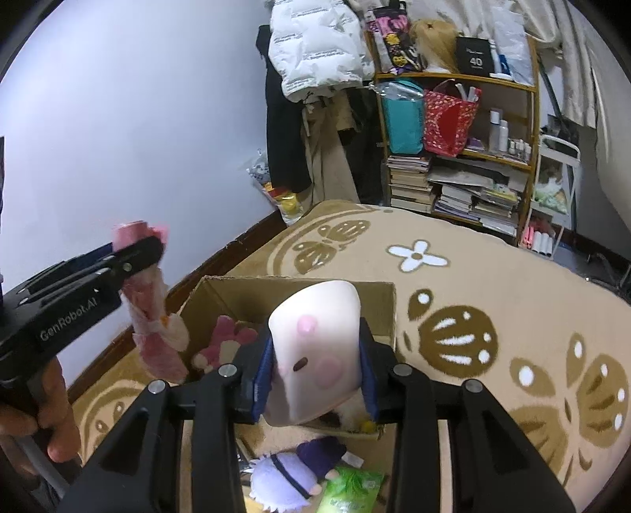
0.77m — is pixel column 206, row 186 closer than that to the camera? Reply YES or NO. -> NO
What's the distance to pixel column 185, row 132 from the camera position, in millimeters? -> 866mm
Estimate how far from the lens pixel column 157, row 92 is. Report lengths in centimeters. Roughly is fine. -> 69cm
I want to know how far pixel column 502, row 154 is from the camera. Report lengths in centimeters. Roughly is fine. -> 71cm
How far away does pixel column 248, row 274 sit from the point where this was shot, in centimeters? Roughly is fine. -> 49cm
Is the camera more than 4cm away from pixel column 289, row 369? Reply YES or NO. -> YES
